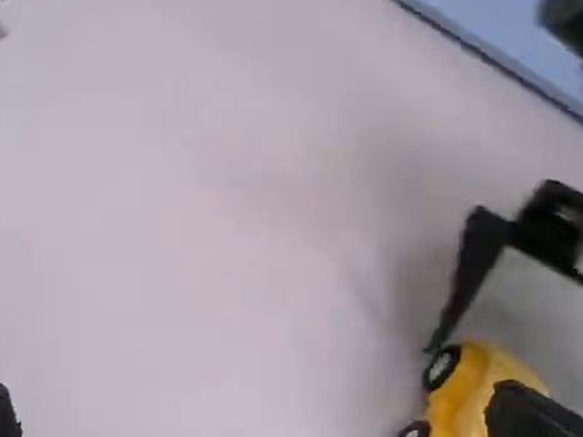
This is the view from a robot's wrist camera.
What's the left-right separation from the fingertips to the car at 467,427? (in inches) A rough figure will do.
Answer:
right by 4 inches
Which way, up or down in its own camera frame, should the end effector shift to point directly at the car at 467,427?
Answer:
down
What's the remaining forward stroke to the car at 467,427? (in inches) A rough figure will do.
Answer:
about 3 inches
